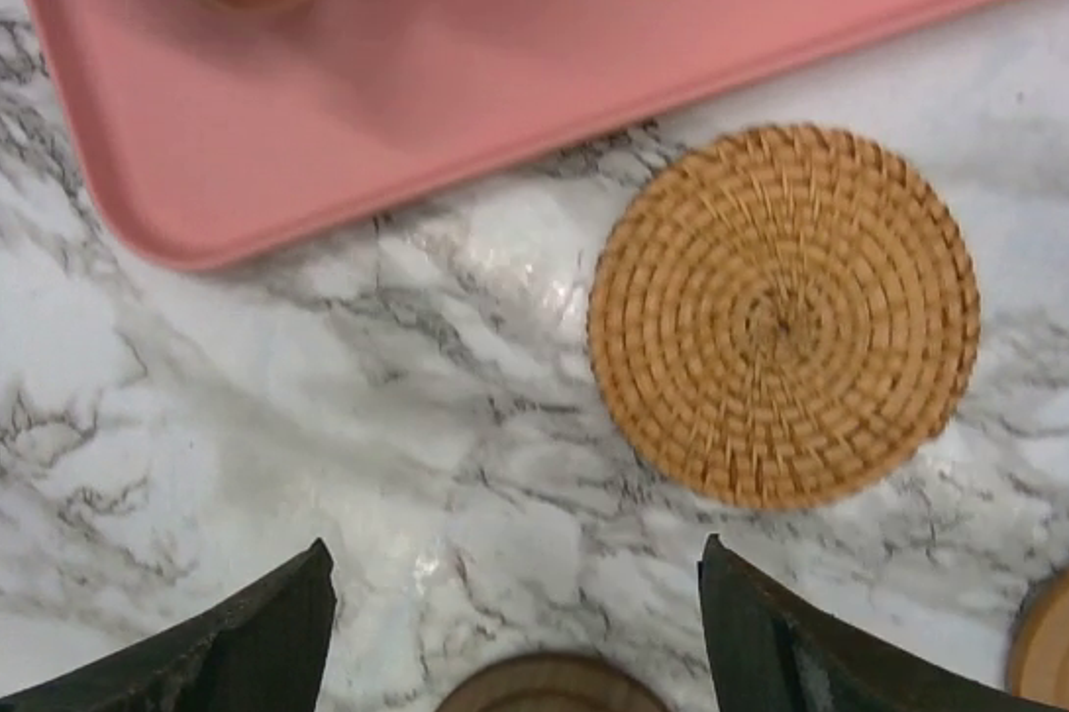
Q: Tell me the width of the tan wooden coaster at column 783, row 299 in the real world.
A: 10.6 cm
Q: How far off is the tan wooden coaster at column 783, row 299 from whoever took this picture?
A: 21.6 cm
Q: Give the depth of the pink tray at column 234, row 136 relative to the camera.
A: 23.3 cm
